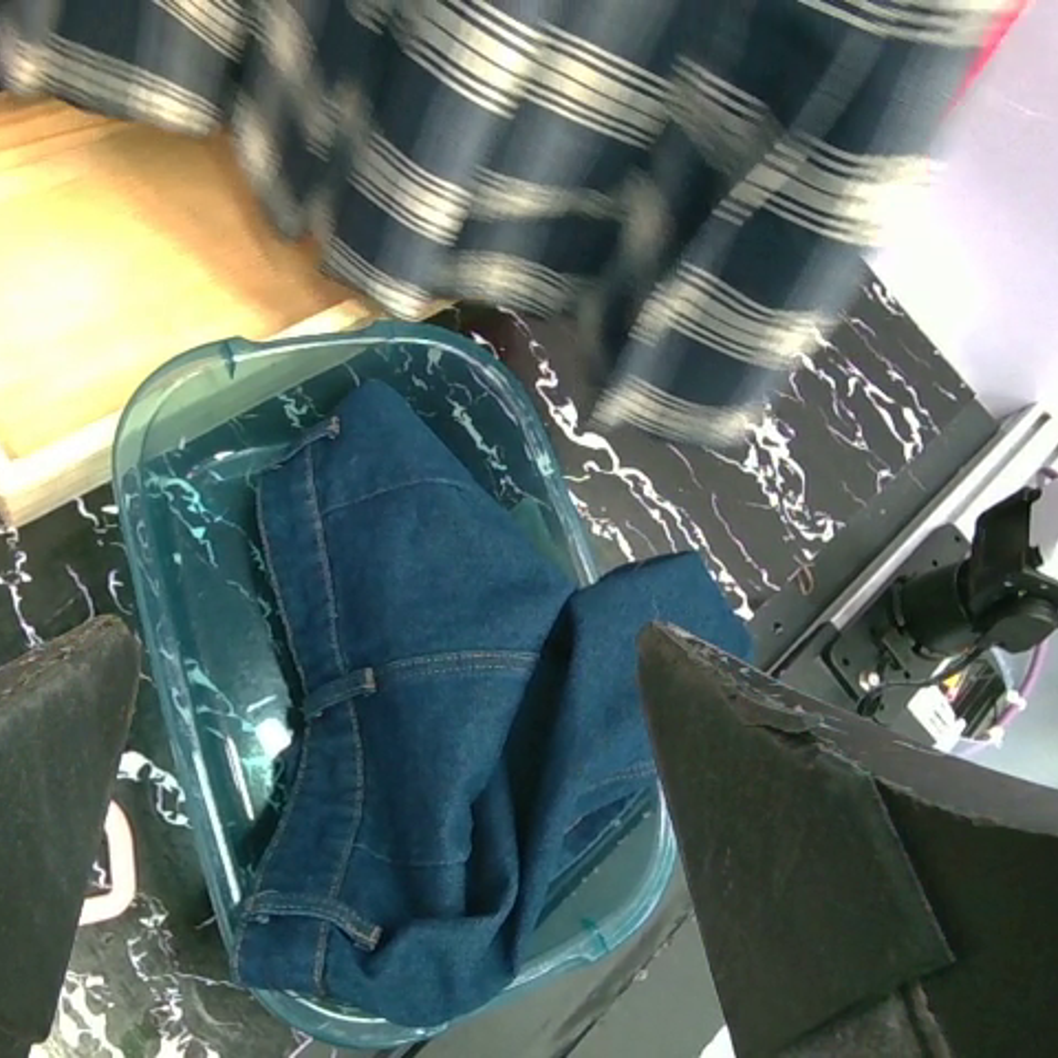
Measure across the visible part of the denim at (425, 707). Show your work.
True span ≈ 24.6 cm
Edges: (272, 988), (521, 532)
Span in pixels = √((521 − 272)² + (988 − 532)²) = 520 px
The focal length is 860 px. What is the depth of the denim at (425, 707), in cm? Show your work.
Depth = focal length × true span / span in pixels = 860 × 24.6 / 520 = 40.7 cm
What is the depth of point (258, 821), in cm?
47.2
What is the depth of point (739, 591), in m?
0.630
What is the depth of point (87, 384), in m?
0.525
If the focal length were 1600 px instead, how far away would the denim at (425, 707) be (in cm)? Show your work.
Depth = focal length × true span / span in pixels = 1600 × 24.6 / 520 = 75.7 cm
